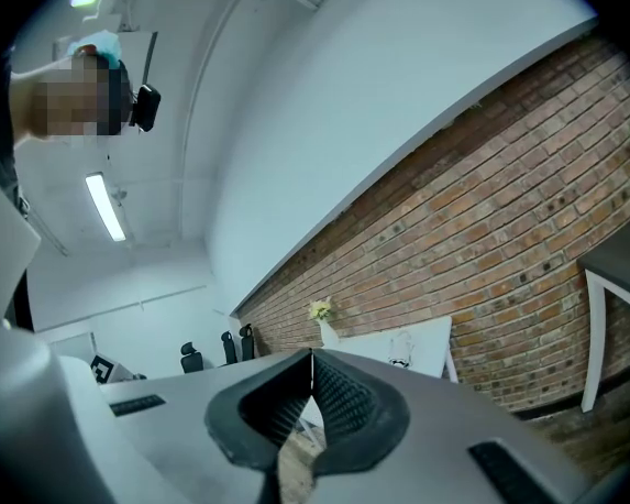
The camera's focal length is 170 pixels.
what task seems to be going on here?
using or testing a gripper indoors
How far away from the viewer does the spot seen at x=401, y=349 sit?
46.1 cm.
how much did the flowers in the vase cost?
can't tell from the photo
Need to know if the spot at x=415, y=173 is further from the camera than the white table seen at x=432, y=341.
Yes.
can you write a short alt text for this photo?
a tilted fisheye view past a dark gripper into a white room with a brick wall and office chairs.
